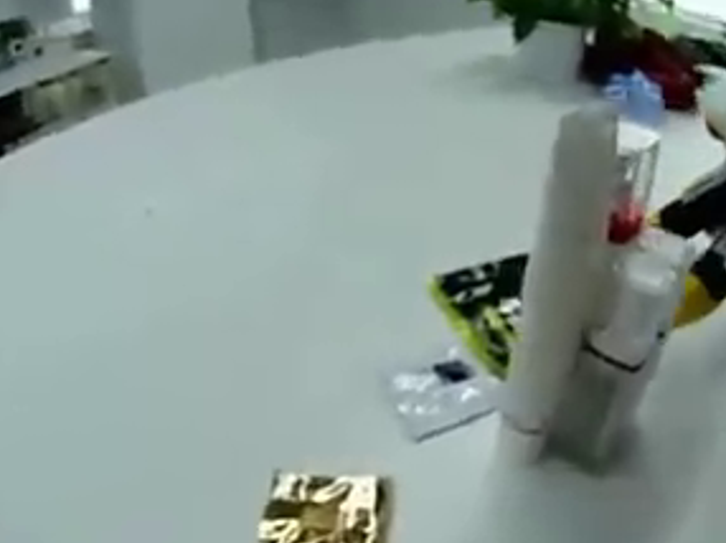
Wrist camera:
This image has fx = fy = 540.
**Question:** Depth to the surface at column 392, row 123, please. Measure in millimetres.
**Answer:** 742 millimetres

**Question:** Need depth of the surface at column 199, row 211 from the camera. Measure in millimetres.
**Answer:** 535 millimetres

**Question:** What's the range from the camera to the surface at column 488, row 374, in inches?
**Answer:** 12.6 inches

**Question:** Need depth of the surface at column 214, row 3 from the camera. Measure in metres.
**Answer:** 2.483 metres

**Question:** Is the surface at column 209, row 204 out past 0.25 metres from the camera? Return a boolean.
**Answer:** true

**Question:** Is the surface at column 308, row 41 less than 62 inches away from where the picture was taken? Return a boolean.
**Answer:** false

